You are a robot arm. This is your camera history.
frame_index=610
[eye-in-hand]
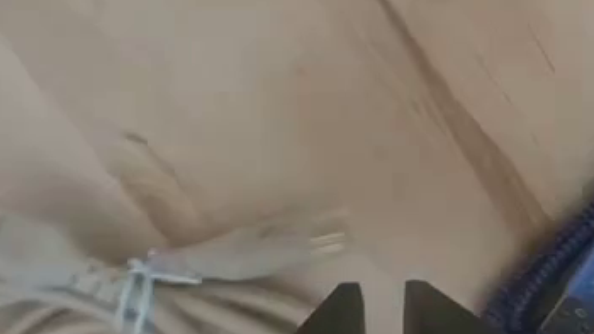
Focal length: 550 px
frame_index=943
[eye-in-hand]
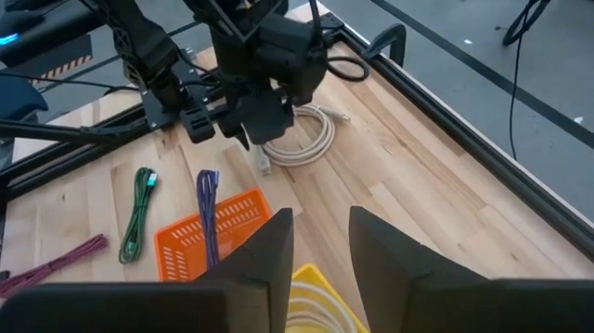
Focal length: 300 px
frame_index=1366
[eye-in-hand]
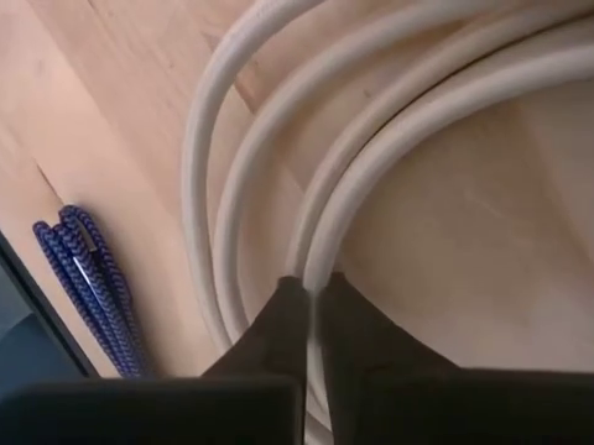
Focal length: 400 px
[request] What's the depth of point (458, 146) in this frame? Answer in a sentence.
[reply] The distance from the camera to point (458, 146) is 0.073m.
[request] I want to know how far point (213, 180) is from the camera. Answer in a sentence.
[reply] The camera depth at point (213, 180) is 0.107m.
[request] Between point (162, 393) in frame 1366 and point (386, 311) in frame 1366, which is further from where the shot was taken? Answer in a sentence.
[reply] Out of point (386, 311) in frame 1366 and point (162, 393) in frame 1366, the one further from the camera is point (386, 311) in frame 1366.
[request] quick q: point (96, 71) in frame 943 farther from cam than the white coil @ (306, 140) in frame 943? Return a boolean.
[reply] true
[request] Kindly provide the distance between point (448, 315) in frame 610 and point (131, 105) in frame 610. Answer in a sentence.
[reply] The vector from point (448, 315) in frame 610 to point (131, 105) in frame 610 has a length of 0.115m.
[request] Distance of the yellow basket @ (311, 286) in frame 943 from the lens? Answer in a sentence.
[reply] Relative to the camera, the yellow basket @ (311, 286) in frame 943 sits at a depth of 0.325m.
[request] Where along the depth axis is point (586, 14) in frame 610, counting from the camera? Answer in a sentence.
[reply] The range from the camera to point (586, 14) in frame 610 is 0.144m.
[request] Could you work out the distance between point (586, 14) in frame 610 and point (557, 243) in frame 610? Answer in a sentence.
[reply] In the real scene, point (586, 14) in frame 610 and point (557, 243) in frame 610 are separated by 0.062m, point to point.
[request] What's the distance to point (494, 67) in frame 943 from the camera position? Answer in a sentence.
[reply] From where the picture was taken, point (494, 67) in frame 943 is about 1.632m away.
